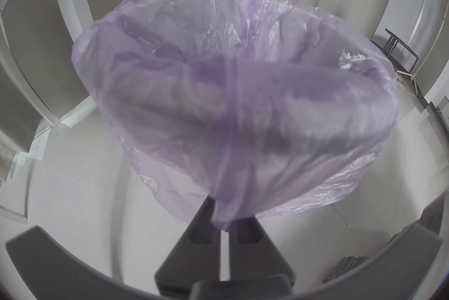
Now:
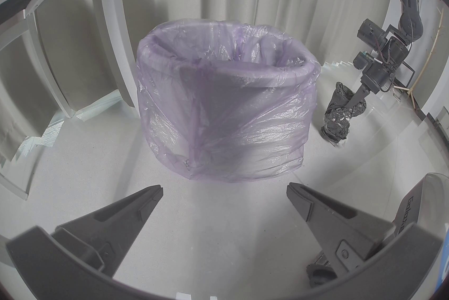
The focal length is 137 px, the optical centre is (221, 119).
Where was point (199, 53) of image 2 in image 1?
[195, 35]
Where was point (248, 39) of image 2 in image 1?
[264, 14]
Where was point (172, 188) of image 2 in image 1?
[176, 210]
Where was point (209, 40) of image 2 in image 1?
[210, 16]
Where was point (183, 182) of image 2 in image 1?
[188, 201]
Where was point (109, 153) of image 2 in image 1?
[98, 168]
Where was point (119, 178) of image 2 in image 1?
[114, 199]
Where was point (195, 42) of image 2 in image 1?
[189, 20]
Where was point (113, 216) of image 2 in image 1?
on the gripper
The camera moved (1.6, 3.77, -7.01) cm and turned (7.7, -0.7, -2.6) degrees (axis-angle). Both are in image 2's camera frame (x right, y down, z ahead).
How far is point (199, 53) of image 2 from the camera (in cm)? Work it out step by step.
Same point in image 1: (195, 35)
Lens distortion: too large to triangulate
Estimated depth ~ 23.6 cm
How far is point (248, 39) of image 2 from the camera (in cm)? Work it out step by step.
Same point in image 1: (264, 14)
Lens distortion: too large to triangulate
Estimated depth ~ 24.8 cm
